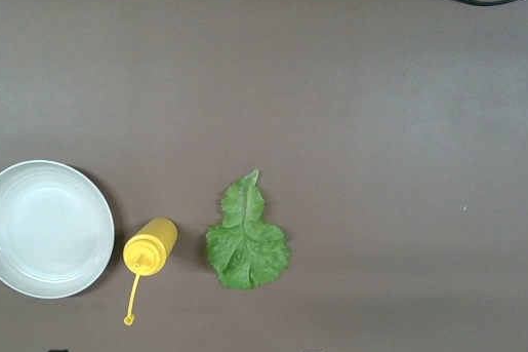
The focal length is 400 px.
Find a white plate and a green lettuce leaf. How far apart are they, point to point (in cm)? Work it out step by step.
White plate: at (44, 225), depth ≈ 57.7 cm
Green lettuce leaf: at (249, 251), depth ≈ 56.5 cm
Difference in the image plane ≈ 30.0 cm
Depth difference = 57.7 - 56.5 = 1.2 cm
Straight-line distance = √(difference in the image plane² + depth difference²) = √(30.0² + 1.2²) = 30.0 cm
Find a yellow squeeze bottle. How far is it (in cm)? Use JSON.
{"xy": [147, 251], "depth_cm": 42.7}
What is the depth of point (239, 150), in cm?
55.9
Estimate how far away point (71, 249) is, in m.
0.58
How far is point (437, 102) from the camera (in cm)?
54.3
